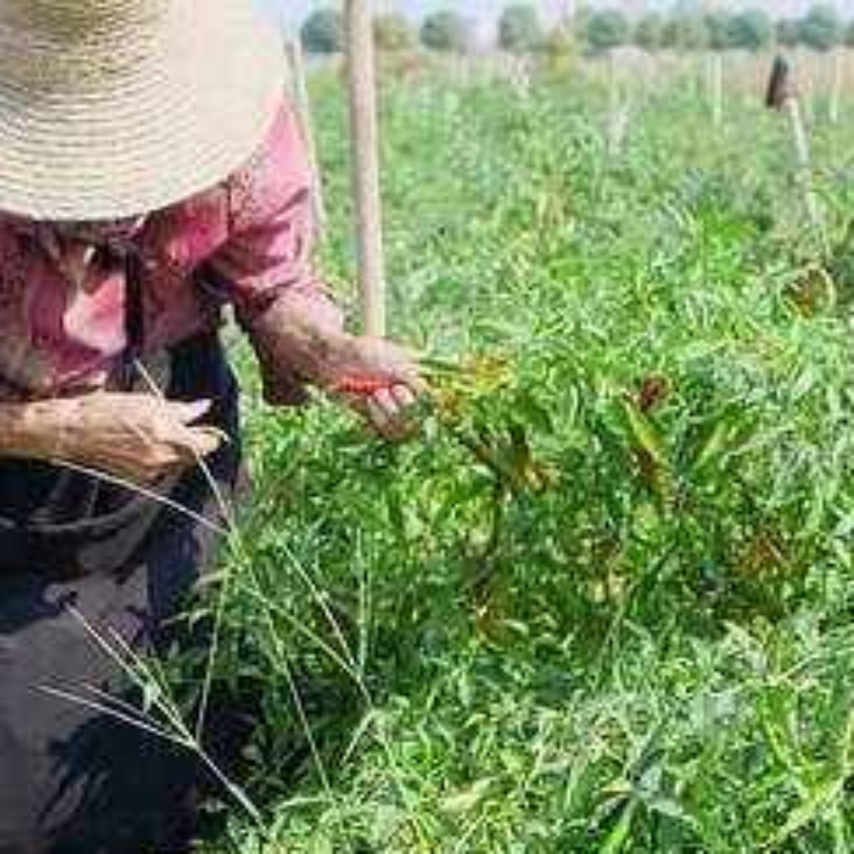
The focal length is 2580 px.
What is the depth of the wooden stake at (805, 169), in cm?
591.4
